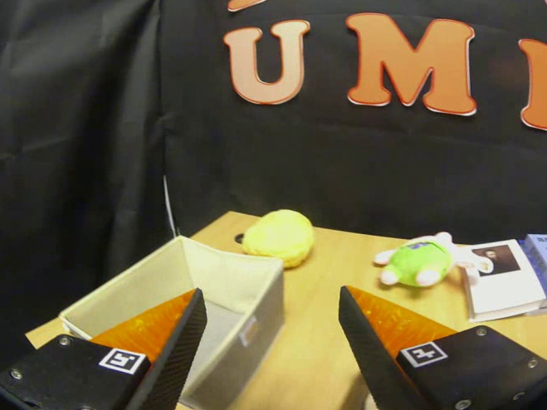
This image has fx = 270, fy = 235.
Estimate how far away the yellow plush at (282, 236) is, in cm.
61.7
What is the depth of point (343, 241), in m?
0.69
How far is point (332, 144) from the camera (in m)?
0.79
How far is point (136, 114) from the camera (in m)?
0.89
